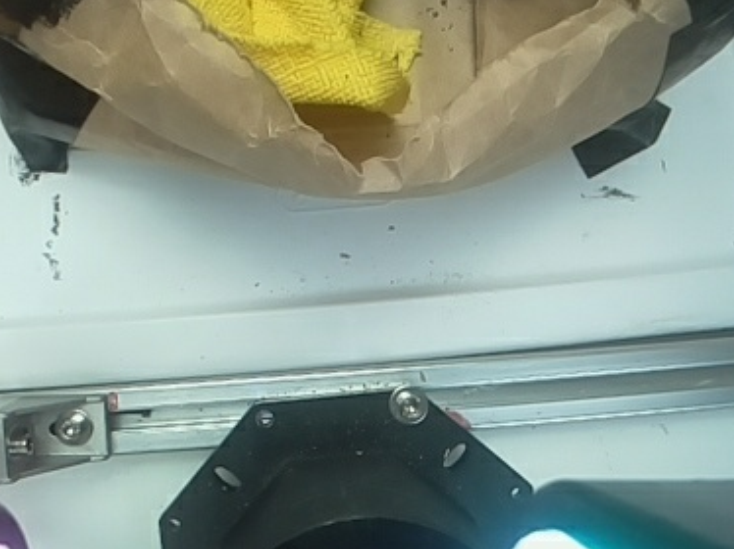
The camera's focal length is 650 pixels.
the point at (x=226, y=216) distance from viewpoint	0.30 m
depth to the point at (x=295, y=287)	0.30 m
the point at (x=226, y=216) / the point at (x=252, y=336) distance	0.06 m
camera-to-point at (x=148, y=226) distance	0.29 m
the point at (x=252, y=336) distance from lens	0.30 m
